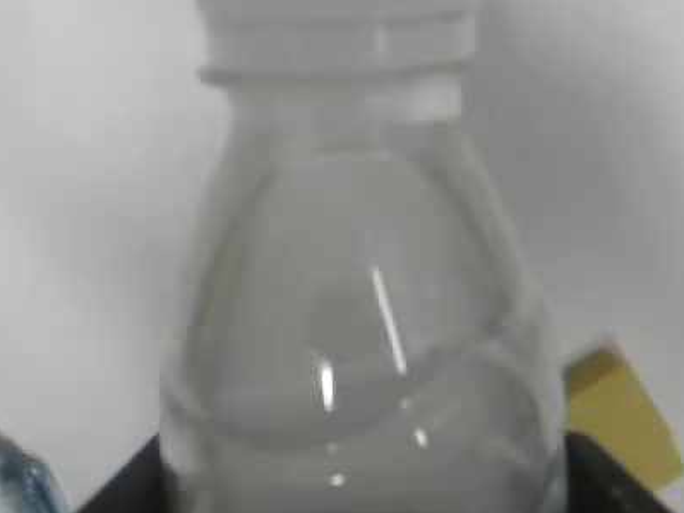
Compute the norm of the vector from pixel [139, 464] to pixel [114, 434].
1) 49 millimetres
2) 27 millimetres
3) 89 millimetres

3)

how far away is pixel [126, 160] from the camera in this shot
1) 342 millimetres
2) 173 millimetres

2)

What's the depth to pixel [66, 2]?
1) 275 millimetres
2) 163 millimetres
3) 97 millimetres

2)

